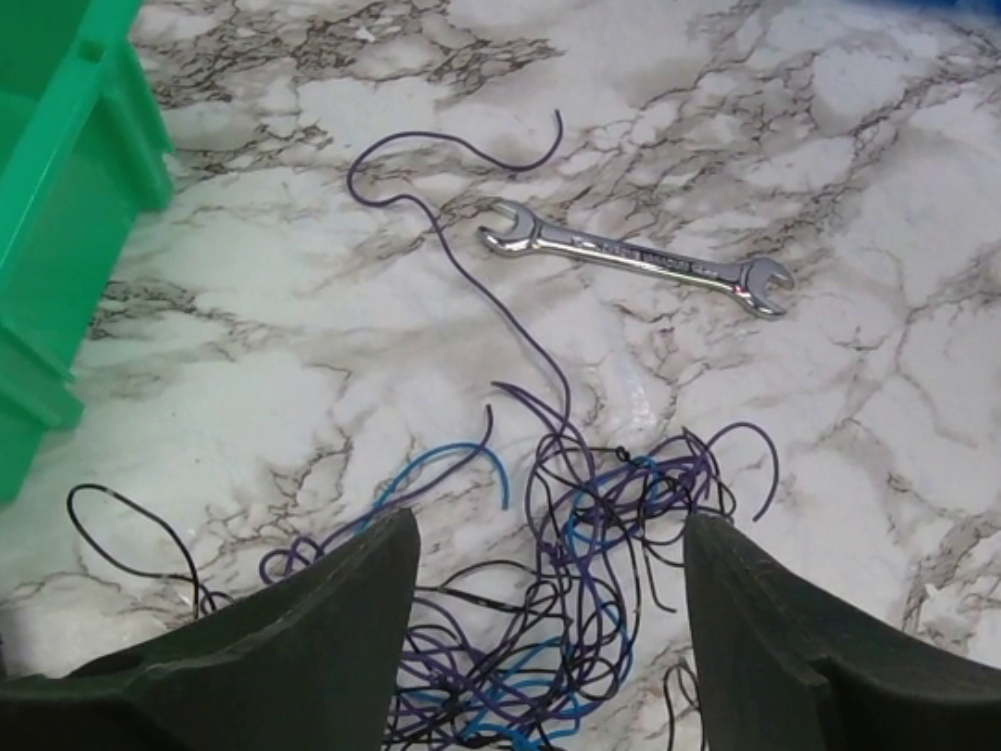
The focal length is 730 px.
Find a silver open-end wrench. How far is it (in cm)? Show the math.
Location: (744, 280)
Opposite edges: (512, 226), (769, 289)
Size in pixels = √((769 - 512)² + (289 - 226)²) = 265 px
Real size ≈ 12.4 cm
Distance from the camera = focal length · real size / size in pixels = 730 · 12.4 / 265 = 34.2 cm
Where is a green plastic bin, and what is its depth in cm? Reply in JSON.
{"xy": [76, 132], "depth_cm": 19.9}
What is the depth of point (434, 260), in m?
0.302
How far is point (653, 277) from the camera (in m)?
0.331
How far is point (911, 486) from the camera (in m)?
0.345
